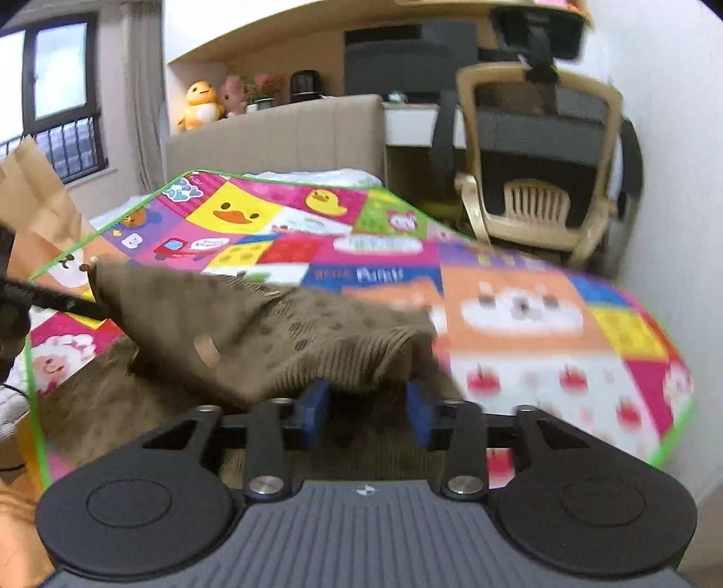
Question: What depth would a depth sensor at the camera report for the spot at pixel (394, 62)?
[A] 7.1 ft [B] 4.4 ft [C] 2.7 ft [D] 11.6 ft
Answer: [B]

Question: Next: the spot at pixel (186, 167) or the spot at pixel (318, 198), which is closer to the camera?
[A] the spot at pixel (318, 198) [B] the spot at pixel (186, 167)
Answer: [A]

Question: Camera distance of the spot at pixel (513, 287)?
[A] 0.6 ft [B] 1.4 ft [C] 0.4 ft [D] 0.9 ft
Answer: [B]

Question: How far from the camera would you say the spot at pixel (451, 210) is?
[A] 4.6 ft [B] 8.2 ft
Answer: [A]

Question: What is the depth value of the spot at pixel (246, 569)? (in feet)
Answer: 0.1 ft

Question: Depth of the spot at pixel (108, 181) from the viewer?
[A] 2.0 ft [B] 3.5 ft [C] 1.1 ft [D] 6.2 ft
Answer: [D]

